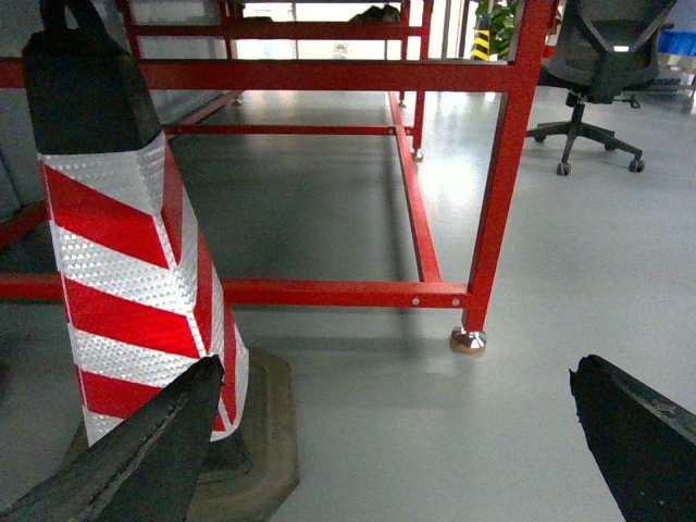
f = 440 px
> How far does the camera sit from the point at (x=388, y=262)?
A) 1.240 meters
B) 0.753 meters
C) 0.457 meters
A
> How far does the camera sit from the point at (x=202, y=352)?
A) 0.563 meters
B) 0.309 meters
C) 0.169 meters
D) 1.027 meters
A
> How far does the camera sit from the point at (x=474, y=505)?
A) 1.338 meters
B) 0.652 meters
C) 2.742 meters
D) 5.621 meters
B
> How far does the camera sit from the point at (x=196, y=435)?
A) 0.085 meters
B) 0.121 meters
A
> How far does the camera sit from the point at (x=512, y=111)?
A) 1.419 meters
B) 3.060 meters
C) 0.305 meters
D) 0.658 meters
D
> How far does the camera sit from the point at (x=655, y=40)?
A) 1.741 meters
B) 3.509 meters
A
> Tell me the distance from the camera to the point at (x=203, y=487).
A) 1.029 meters
B) 0.638 meters
B
